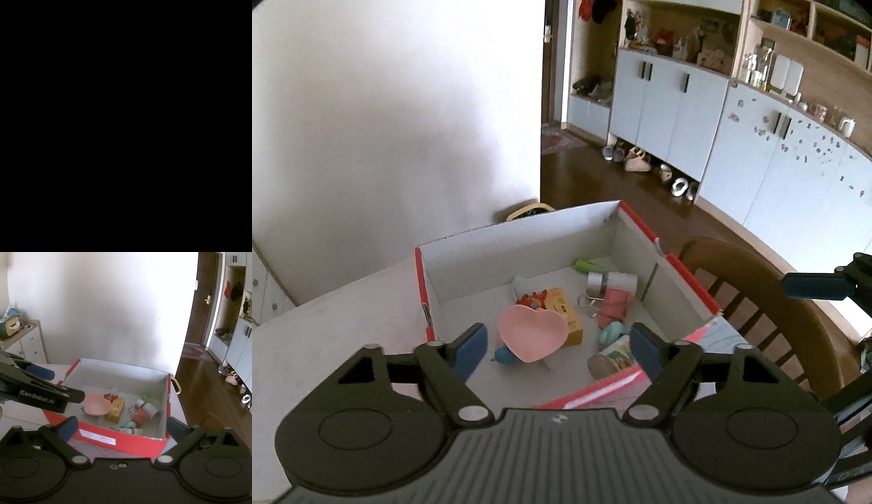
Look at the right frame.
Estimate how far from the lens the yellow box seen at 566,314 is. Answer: 34.8 cm
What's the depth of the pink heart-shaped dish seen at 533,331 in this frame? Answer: 30.9 cm
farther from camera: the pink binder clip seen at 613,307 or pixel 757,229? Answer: Pixel 757,229
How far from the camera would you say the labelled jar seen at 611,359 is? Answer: 29.5 cm
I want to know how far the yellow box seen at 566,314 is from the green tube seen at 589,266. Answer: 10.5 cm
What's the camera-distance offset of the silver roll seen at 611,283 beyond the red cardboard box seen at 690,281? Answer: 7.6 cm
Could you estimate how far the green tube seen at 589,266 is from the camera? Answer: 42.8 cm
